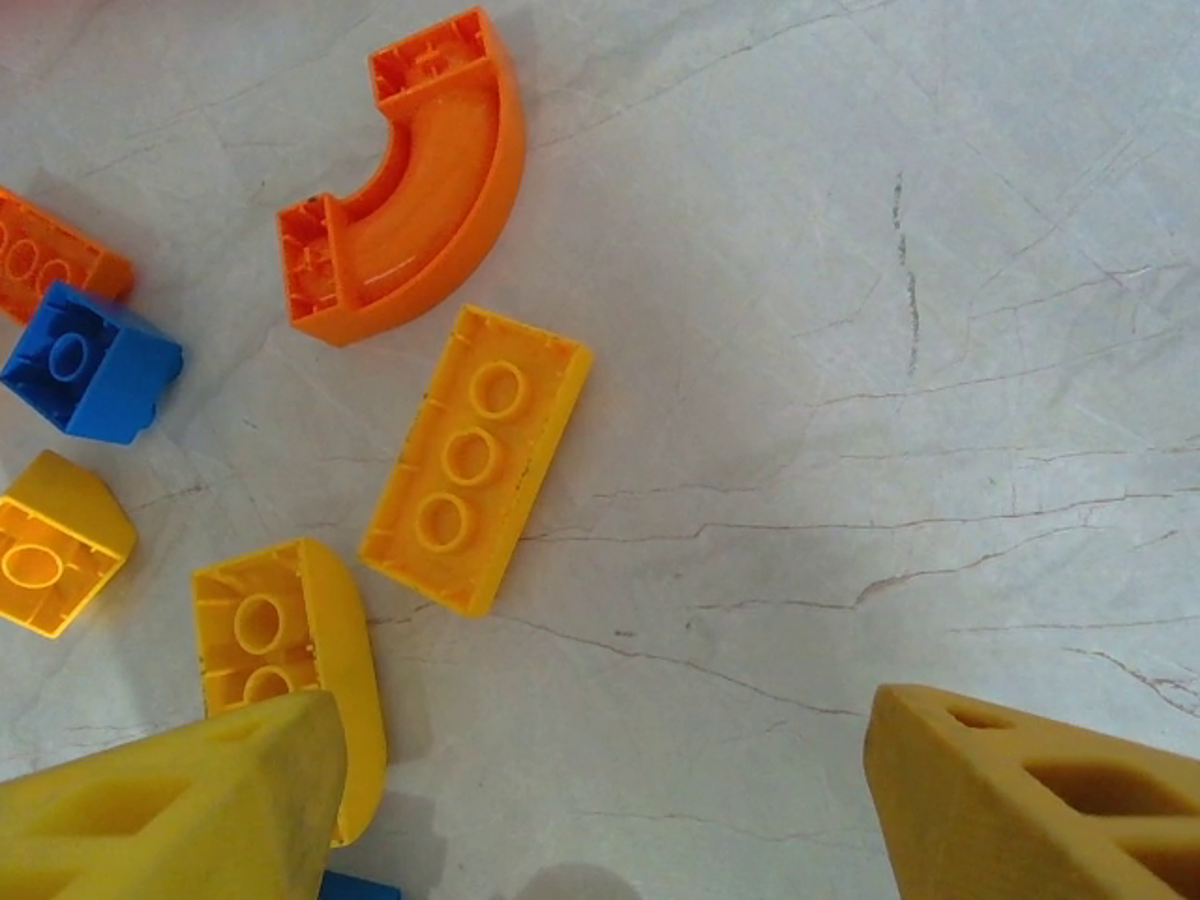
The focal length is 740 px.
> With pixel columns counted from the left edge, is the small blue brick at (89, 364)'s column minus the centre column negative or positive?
Negative.
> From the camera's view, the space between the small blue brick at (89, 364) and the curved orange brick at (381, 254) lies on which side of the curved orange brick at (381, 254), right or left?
Left.
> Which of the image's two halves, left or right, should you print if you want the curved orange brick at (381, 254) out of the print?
Right.
